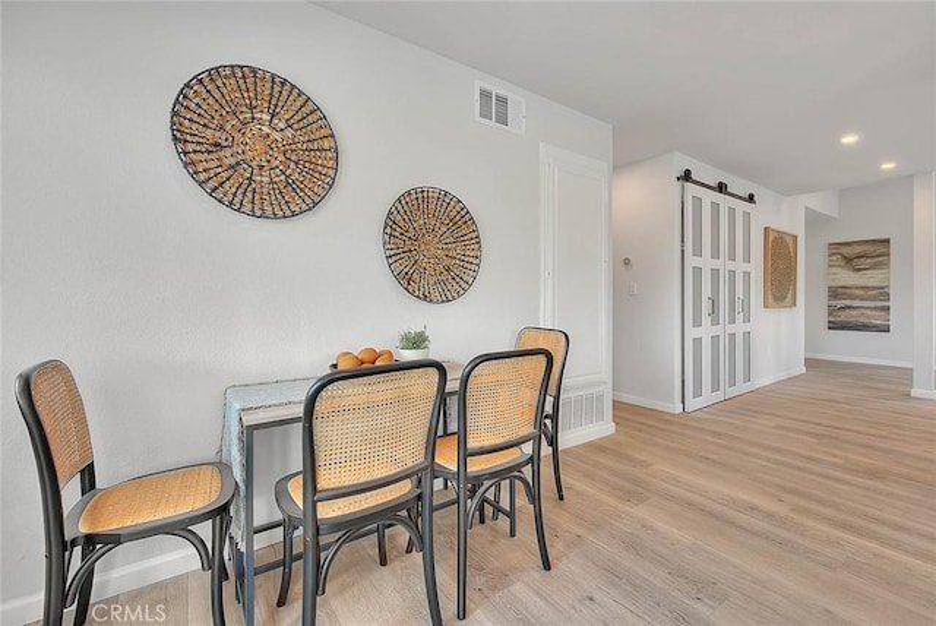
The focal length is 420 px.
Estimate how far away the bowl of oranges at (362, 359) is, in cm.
194.3
